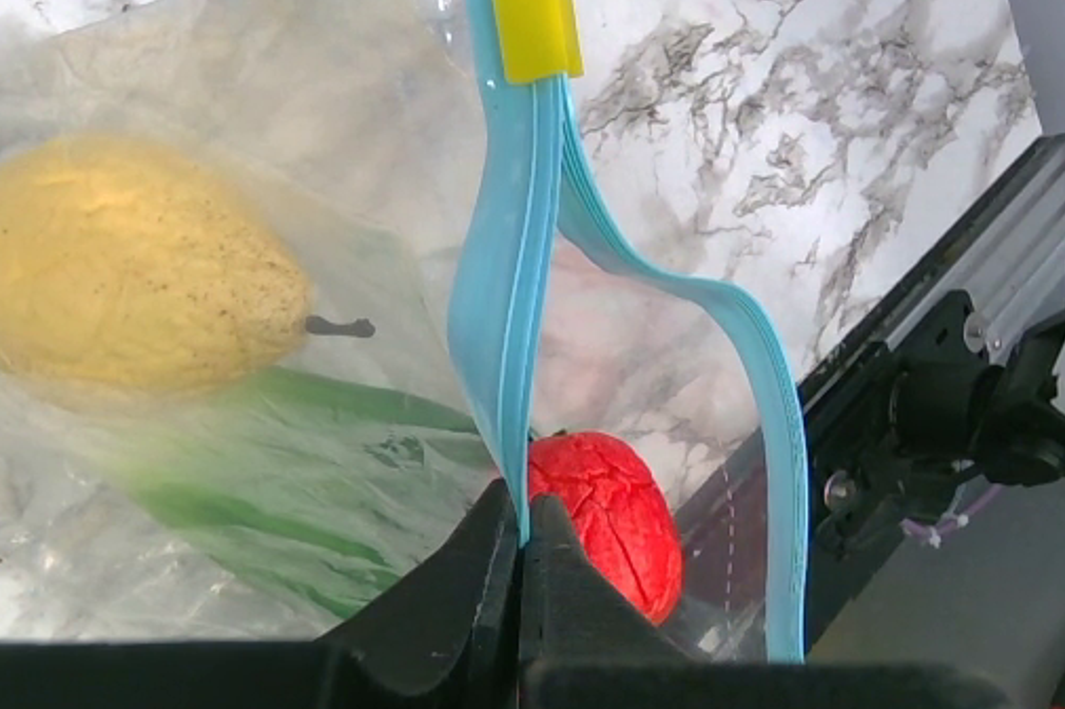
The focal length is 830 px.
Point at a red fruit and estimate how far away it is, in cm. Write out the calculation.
Location: (608, 492)
Edges: (552, 437), (680, 583)
Span in pixels = sqrt((680 - 552)^2 + (583 - 437)^2) = 194 px
Physical span: about 5.7 cm
Depth = focal length * physical span / span in pixels = 830 * 5.7 / 194 = 24.4 cm
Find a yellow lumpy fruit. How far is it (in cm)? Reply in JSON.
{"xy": [102, 262], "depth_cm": 22.6}
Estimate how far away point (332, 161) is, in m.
0.337
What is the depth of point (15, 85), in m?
0.275
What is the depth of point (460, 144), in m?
0.368
